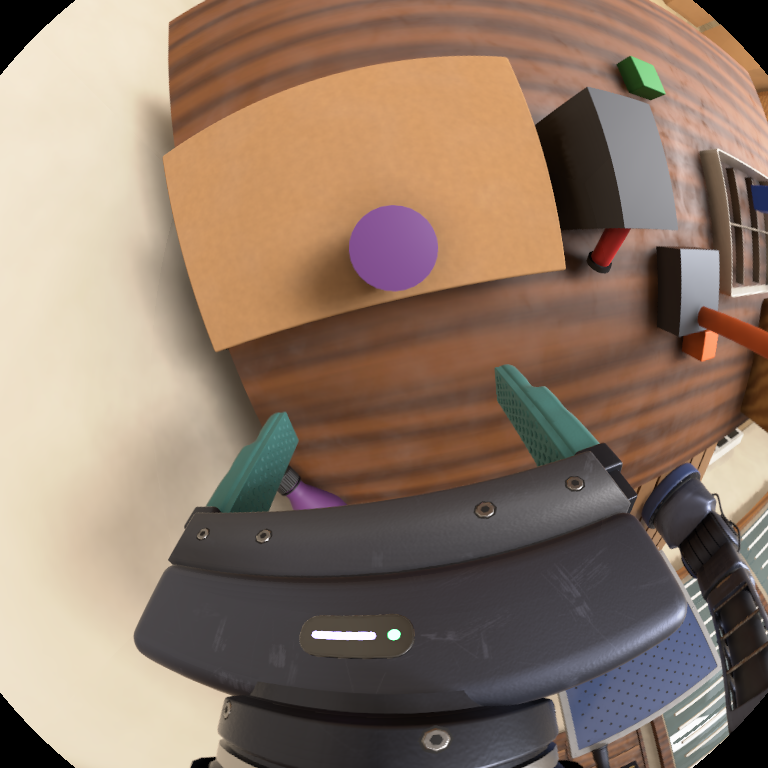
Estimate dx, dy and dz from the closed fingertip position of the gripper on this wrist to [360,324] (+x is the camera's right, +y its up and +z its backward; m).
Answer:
(-0.025, 0.066, -0.115)

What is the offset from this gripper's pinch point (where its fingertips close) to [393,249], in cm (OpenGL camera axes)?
(0.1, 7.7, 1.9)

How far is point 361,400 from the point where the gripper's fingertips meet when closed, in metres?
0.150

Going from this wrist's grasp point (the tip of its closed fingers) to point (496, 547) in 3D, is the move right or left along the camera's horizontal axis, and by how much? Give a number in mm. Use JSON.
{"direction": "right", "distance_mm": 17}

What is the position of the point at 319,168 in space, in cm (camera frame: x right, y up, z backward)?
(-4.2, 14.2, -15.7)

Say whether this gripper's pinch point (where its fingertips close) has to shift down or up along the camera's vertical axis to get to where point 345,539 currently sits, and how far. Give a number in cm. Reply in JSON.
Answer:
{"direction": "down", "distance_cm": 2.1}

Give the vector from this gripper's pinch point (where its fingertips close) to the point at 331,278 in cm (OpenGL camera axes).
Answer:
(-3.9, 8.3, -3.7)

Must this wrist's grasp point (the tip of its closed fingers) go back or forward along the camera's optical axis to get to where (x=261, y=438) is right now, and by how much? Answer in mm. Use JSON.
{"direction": "back", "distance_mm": 20}

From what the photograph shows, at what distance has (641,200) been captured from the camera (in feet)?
0.412

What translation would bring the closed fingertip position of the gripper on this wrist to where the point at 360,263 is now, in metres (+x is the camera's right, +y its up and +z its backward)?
(-0.015, 0.071, 0.014)

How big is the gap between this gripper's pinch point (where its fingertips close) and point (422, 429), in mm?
170

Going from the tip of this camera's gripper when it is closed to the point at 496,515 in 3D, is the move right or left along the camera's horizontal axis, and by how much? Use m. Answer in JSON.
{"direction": "right", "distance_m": 0.019}

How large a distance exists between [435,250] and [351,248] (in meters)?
0.041

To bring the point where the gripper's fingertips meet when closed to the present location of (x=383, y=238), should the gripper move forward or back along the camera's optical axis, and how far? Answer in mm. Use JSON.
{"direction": "back", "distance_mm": 20}

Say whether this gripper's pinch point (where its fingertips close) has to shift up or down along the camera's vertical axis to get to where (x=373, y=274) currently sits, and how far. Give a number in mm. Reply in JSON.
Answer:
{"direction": "up", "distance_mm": 66}

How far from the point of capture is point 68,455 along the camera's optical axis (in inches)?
6.19

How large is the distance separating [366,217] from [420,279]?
0.135ft

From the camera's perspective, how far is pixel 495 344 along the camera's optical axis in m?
0.272

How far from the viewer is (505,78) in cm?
11.8

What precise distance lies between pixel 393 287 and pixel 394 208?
1.59 inches
